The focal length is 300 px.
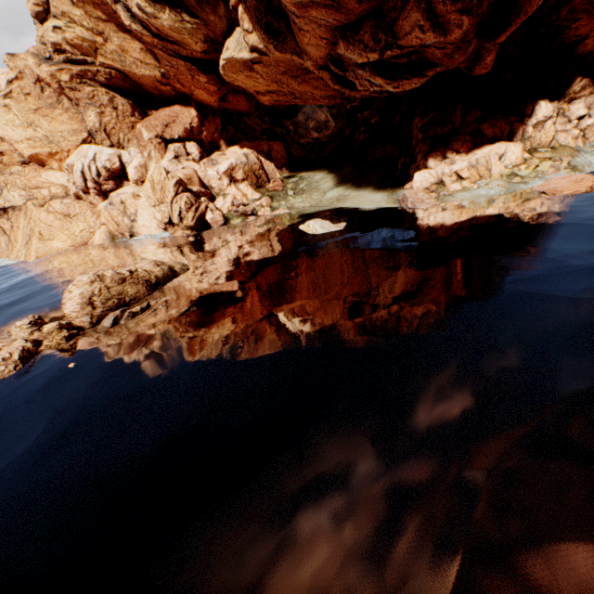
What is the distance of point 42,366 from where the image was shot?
1470cm

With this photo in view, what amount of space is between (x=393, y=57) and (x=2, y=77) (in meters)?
98.9

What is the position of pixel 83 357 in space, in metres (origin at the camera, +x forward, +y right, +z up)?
(14.61, -10.48, -2.99)

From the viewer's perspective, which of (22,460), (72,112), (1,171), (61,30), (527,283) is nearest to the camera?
(22,460)

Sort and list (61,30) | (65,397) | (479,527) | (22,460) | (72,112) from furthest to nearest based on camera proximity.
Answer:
(72,112) → (61,30) → (65,397) → (22,460) → (479,527)

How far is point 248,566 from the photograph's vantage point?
586cm

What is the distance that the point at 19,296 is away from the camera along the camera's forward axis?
27.2 meters

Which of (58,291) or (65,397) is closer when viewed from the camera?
(65,397)

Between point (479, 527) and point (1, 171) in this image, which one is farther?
point (1, 171)

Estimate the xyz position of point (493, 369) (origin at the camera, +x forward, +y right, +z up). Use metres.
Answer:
(9.06, 5.99, -2.22)

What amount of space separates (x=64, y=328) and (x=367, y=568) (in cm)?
1824

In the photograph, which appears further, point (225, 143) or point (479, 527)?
point (225, 143)

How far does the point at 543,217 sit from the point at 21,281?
4803 cm

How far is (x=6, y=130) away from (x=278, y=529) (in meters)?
72.7

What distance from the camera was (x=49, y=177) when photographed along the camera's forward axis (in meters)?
51.6

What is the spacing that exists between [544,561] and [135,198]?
165 feet

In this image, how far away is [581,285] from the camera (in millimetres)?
12070

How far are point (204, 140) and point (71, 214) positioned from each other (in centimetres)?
2498

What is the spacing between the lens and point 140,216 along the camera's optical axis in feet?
141

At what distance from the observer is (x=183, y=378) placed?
11.7 m

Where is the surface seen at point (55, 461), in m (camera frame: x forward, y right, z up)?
(9.15, -7.45, -5.07)

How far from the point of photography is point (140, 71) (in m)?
41.8

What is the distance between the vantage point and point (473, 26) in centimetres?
2284
